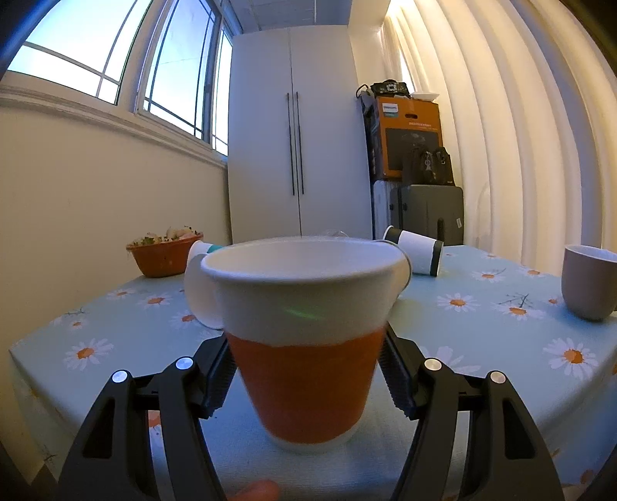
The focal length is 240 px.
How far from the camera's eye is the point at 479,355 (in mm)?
133

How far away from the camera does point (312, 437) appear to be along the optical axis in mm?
78

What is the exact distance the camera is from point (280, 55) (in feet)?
4.46

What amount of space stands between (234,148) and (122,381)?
1767 mm

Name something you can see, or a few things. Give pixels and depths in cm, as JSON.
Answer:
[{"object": "orange bowl", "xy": [164, 254], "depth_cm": 39.3}, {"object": "orange-and-white paper cup", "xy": [304, 328], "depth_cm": 6.1}]

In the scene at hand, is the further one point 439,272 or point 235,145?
point 235,145

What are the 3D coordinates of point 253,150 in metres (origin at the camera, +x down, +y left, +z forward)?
(-0.760, 0.401, 1.541)

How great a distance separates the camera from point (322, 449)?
82 mm

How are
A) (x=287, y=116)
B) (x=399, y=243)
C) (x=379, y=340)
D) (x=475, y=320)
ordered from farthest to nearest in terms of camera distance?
(x=287, y=116) > (x=399, y=243) > (x=475, y=320) > (x=379, y=340)

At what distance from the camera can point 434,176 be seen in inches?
42.49

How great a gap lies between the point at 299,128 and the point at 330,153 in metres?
0.29

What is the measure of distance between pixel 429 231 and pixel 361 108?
1032mm

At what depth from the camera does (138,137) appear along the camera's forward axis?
64.8cm

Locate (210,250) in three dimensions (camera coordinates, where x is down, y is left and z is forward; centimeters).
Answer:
(-1.1, 14.2, 32.0)

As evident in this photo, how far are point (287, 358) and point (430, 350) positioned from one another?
139 mm

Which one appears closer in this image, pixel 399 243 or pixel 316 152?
pixel 399 243

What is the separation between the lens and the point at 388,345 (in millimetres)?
89

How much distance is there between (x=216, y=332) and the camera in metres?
0.21
